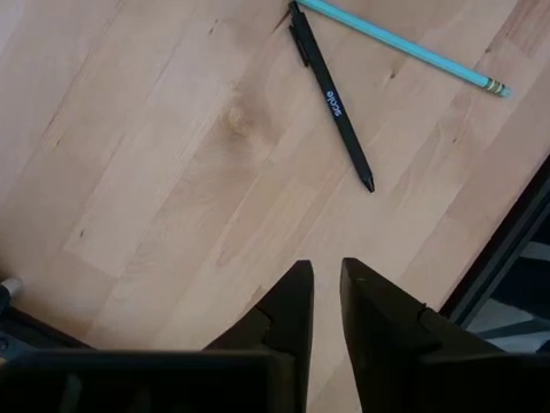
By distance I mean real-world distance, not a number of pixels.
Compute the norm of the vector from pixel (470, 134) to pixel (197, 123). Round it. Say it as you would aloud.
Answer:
Eight inches
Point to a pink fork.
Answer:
No pink fork in view
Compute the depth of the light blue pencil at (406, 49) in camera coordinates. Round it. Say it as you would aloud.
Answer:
Eleven inches
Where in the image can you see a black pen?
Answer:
(331, 104)
